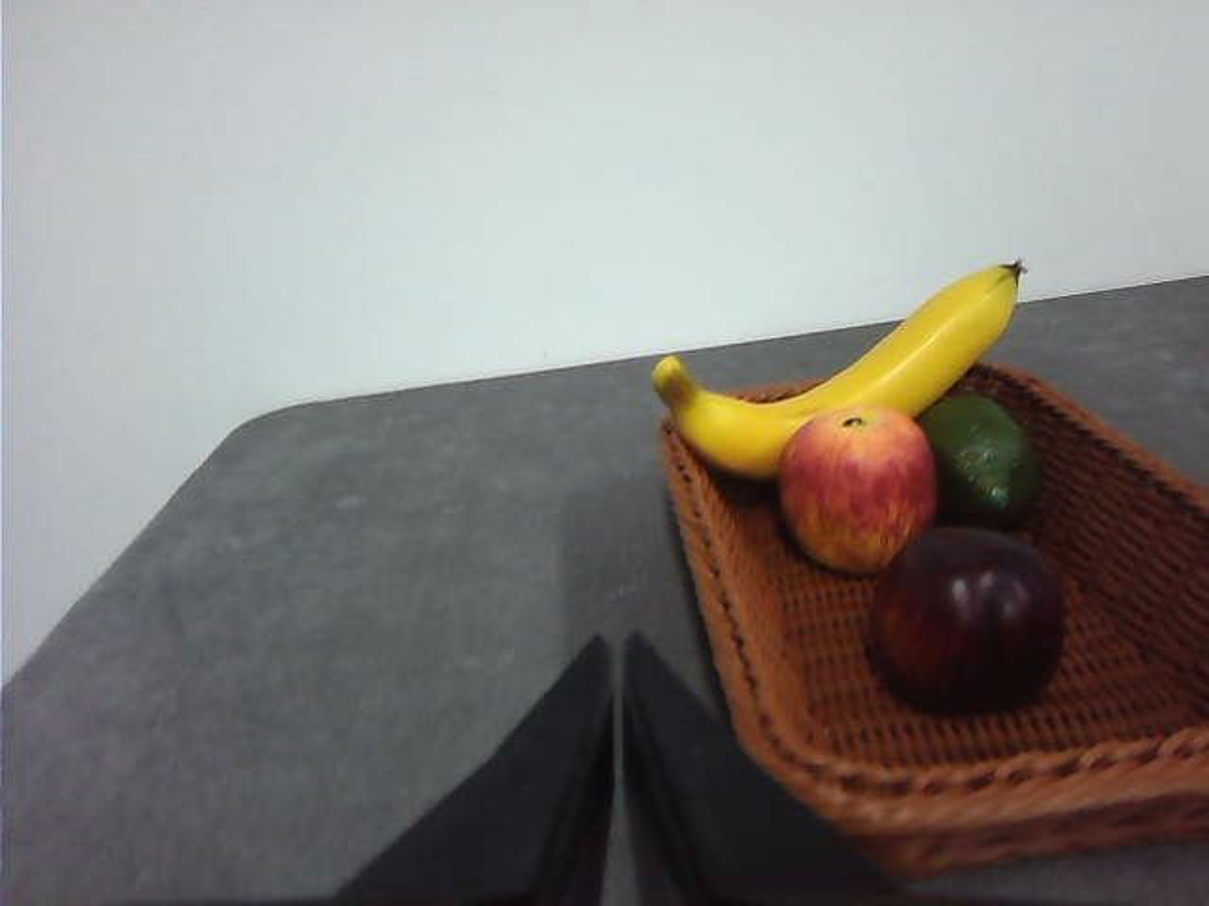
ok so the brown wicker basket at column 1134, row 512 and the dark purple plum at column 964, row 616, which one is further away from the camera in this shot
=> brown wicker basket
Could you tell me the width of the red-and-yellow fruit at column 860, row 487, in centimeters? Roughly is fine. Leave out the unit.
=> 7
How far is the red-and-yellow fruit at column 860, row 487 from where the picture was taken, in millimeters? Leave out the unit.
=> 360
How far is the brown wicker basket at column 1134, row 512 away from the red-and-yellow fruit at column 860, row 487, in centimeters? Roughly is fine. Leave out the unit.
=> 11
